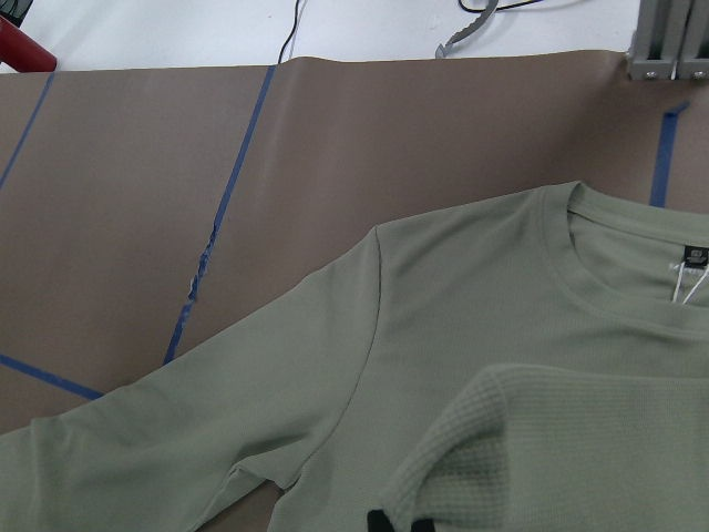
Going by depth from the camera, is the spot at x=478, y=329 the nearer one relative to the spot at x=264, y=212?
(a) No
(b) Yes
(b)
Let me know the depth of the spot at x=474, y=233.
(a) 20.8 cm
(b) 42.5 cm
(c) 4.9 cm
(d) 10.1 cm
(b)
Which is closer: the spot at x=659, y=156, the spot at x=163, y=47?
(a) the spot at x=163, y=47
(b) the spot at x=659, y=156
(b)
